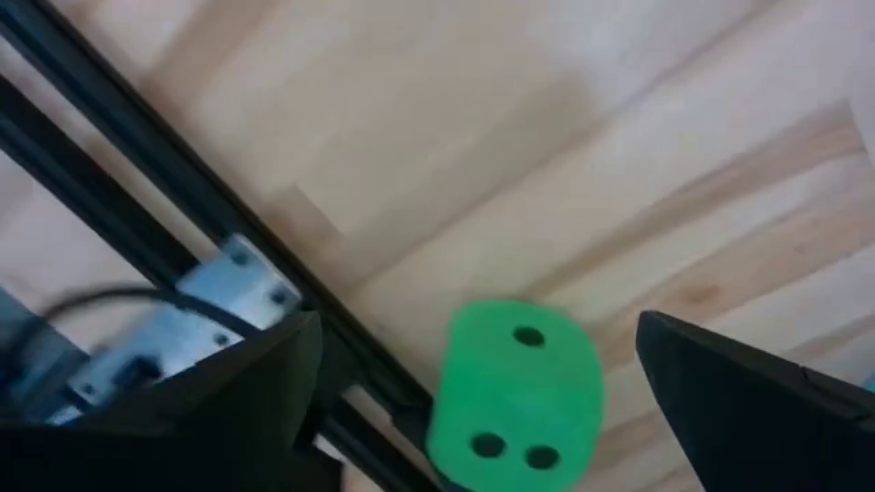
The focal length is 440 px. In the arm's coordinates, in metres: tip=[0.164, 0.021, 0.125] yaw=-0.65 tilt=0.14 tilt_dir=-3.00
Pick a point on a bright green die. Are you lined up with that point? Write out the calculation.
Bright green die: pixel (521, 395)
Spot straight below the gripper: (486, 170)
Gap right in the image ≈ 0.020 m
Gap up in the image ≈ -0.084 m
Image right, in the arm's axes = (cos(yaw), sin(yaw)) = (cos(-0.65), sin(-0.65)) = (0.796, -0.605)
Image up, in the arm's axes = (-sin(yaw), cos(yaw)) = (0.605, 0.796)
Move = gap right × image right + gap up × image up = 0.020 × (0.796, -0.605) + (-0.084) × (0.605, 0.796) = (-0.035, -0.079) m
Goal = tip + move = (0.164, 0.021) + (-0.035, -0.079) = (0.129, -0.058) m
Length of the move = √((-0.035)² + (-0.079)²) = 0.086 m
Lined up (within 0.02 m)? 0.086 ≥ 0.02, so no
